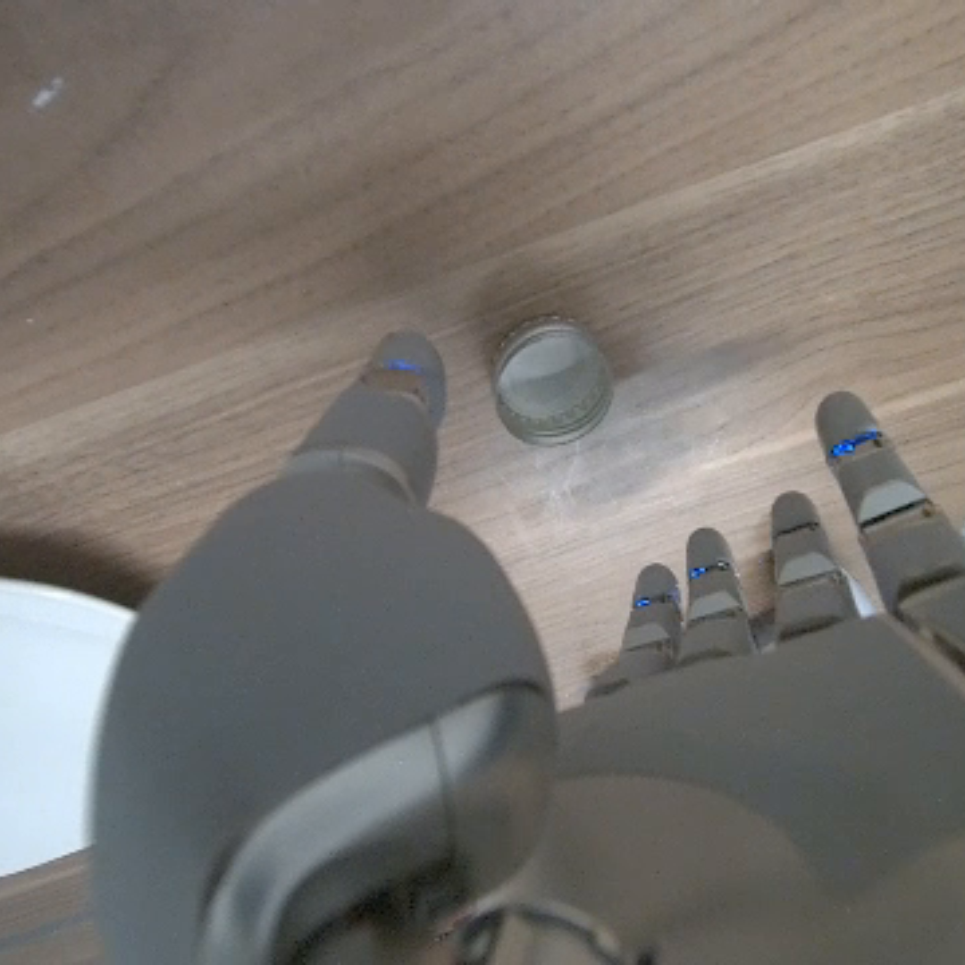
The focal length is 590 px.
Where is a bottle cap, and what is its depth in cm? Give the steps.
Location: (556, 381)
Endpoints: (552, 320), (552, 443)
Size in the image = 443 − 320 = 123 px
Actual size ≈ 4.0 cm
Depth = focal length × actual size ÷ size in the image = 590 × 4.0 ÷ 123 = 19.2 cm
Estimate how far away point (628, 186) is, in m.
0.171
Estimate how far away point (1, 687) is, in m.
0.241
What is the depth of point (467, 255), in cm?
17.5
